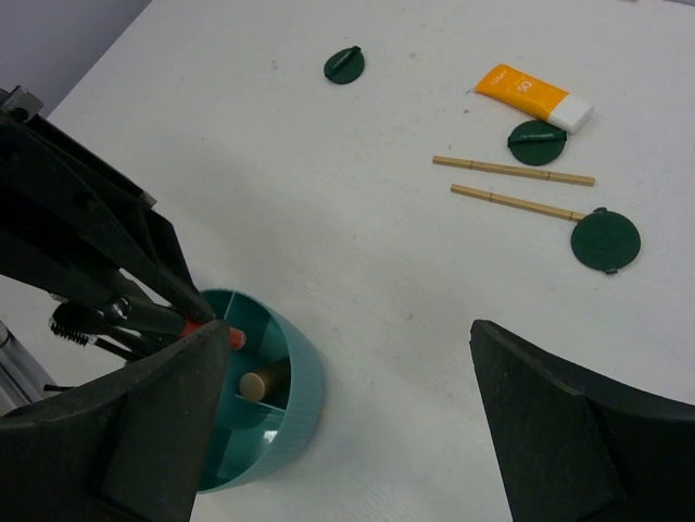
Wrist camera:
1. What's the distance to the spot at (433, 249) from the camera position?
409 mm from the camera.
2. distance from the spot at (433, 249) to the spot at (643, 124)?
~231 mm
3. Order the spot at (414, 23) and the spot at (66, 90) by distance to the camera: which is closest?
The spot at (414, 23), it seems.
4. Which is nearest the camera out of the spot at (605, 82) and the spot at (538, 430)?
The spot at (538, 430) is closer.
